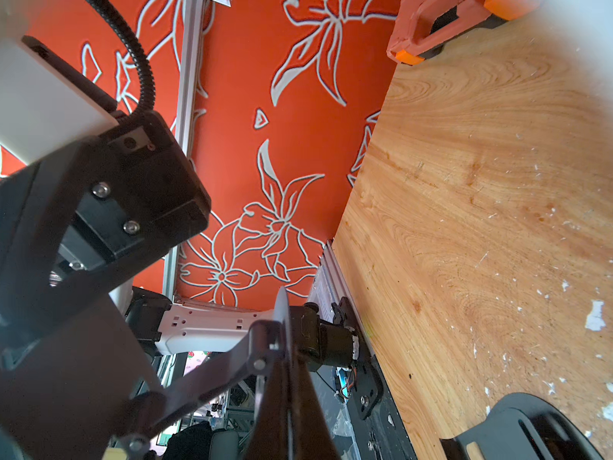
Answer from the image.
Operator: Could you estimate how far the point at (463, 375) is from the camera? Answer in a sentence.
Robot: The camera depth at the point at (463, 375) is 10.8 in.
Operator: Along the viewing direction, how far away is the point at (439, 147)? Answer in a sentence.
Robot: As far as I can tell, the point at (439, 147) is 14.5 in from the camera.
Operator: Along the viewing direction, how far away is the point at (356, 112)? Answer in a sentence.
Robot: Looking through the camera, the point at (356, 112) is about 24.4 in away.
Operator: i need the depth for the point at (508, 253)
Answer in a sentence.
Robot: The point at (508, 253) is at a depth of 10.0 in.
Operator: camera to the point at (450, 336) distance pls
Answer in a sentence.
Robot: The estimated depth of the point at (450, 336) from the camera is 11.7 in.
